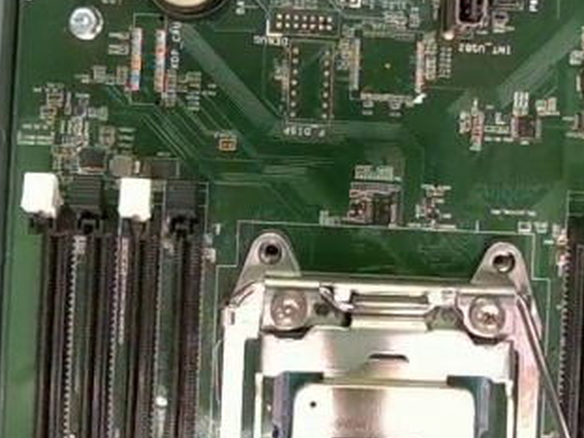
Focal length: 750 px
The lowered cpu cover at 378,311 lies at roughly seventeen centimetres from the camera.
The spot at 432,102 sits eighteen centimetres from the camera.
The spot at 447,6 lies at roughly seventeen centimetres from the camera.
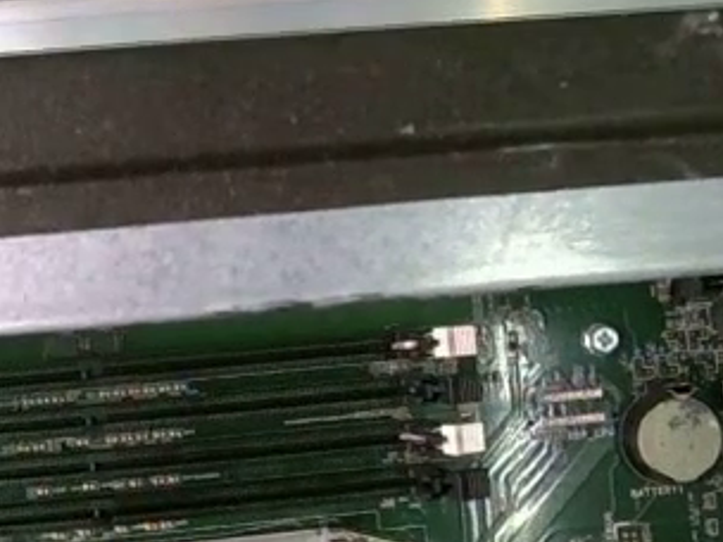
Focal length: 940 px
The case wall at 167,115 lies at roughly six centimetres from the camera.
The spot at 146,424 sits twenty centimetres from the camera.
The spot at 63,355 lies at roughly twenty centimetres from the camera.
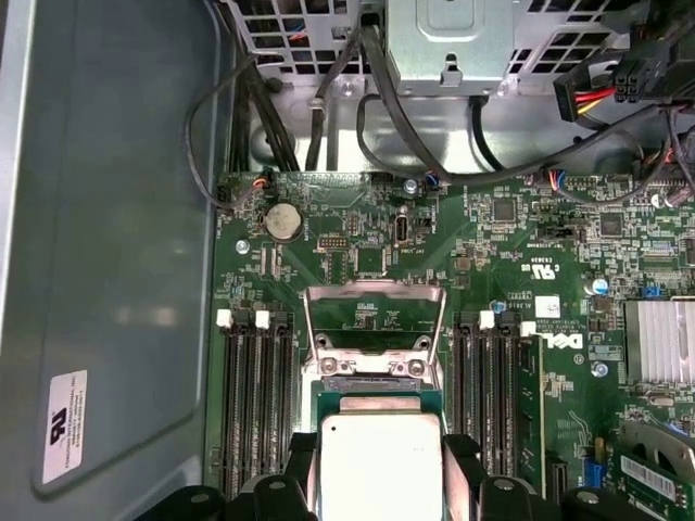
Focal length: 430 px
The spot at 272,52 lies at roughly twenty-four centimetres from the camera.
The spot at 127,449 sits sixteen centimetres from the camera.
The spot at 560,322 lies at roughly twenty-three centimetres from the camera.
